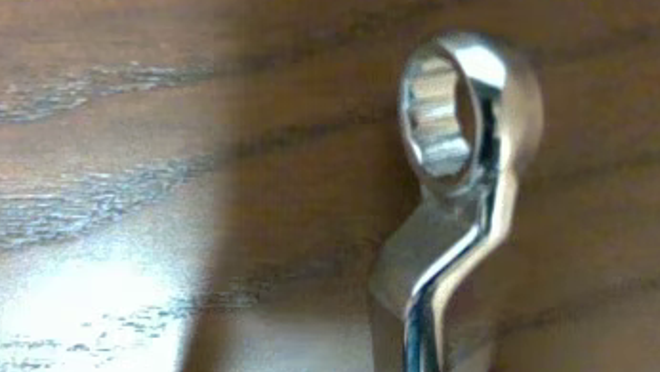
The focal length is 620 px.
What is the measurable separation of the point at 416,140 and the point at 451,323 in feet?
0.09

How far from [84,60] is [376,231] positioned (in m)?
0.04

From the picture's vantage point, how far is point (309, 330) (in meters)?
0.09

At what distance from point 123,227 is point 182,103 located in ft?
0.06

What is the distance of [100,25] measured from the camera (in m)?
0.08

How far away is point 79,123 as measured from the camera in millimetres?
82

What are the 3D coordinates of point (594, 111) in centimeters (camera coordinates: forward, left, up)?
(8.1, -3.4, 1.0)

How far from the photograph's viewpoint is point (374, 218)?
85mm

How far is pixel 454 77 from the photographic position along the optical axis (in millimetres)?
78

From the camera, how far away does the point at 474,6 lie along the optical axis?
0.255 feet

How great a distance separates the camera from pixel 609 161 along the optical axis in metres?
0.08

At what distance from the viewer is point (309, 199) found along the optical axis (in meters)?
0.08

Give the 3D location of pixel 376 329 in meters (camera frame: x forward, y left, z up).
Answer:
(0.089, -0.007, -0.021)

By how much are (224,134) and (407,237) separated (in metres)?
0.03

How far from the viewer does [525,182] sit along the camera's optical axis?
0.273 ft

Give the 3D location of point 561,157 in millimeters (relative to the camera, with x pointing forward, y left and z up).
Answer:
(82, -31, 4)

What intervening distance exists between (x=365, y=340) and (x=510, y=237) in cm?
2.5
